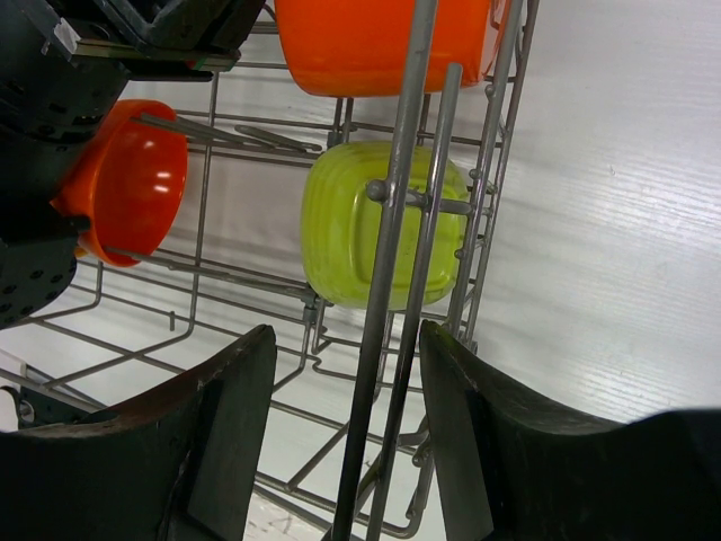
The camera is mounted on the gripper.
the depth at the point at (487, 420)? About 7.2 cm
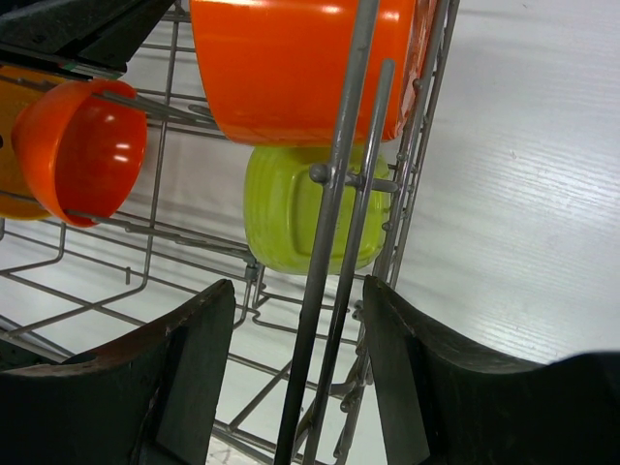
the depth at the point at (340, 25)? About 13.3 cm
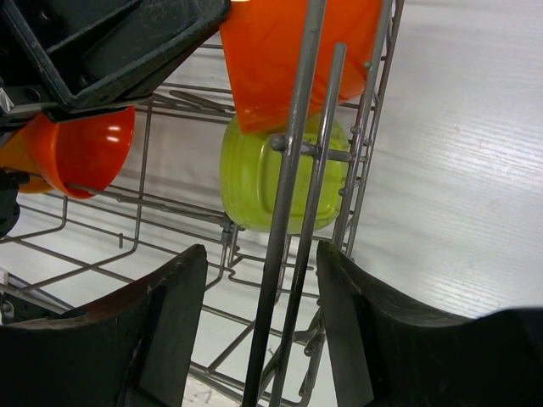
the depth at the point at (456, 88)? About 27.7 cm
